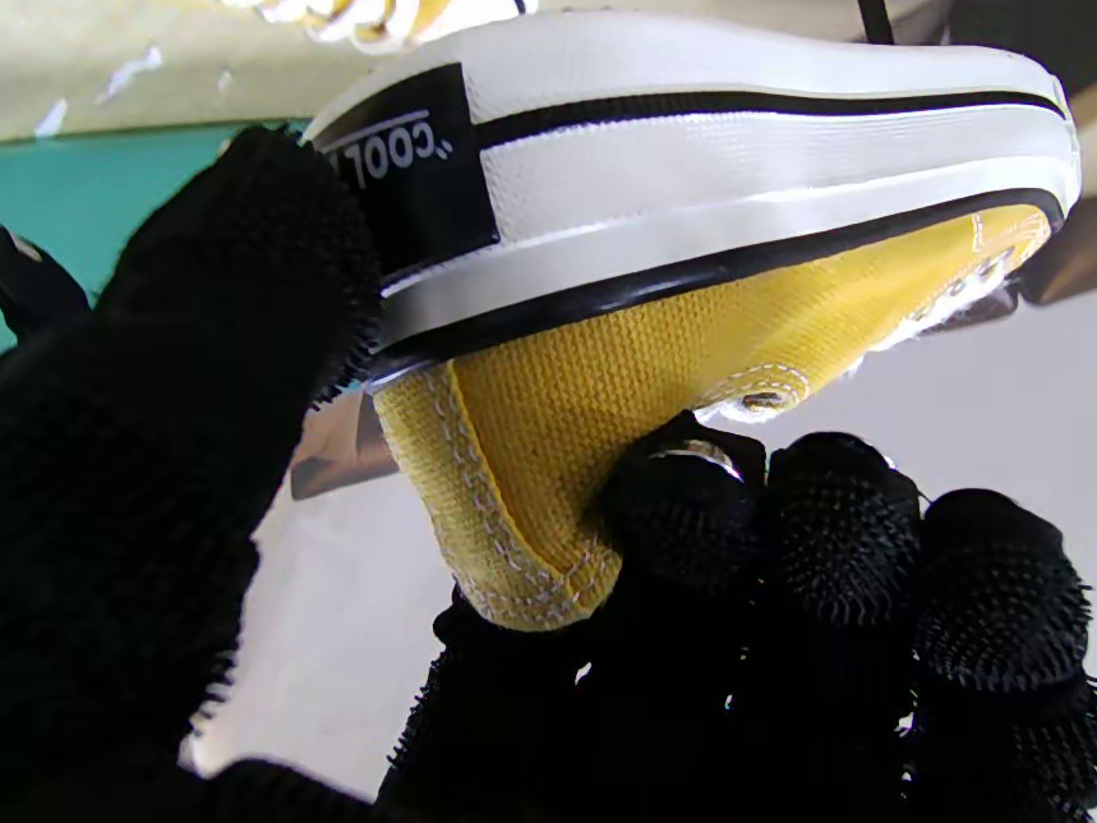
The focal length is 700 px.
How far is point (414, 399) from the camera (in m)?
0.092
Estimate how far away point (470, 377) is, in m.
0.090
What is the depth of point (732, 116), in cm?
9.3
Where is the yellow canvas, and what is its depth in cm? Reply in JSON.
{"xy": [618, 395], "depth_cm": 9.4}
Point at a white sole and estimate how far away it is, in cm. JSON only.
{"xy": [720, 141], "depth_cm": 9.3}
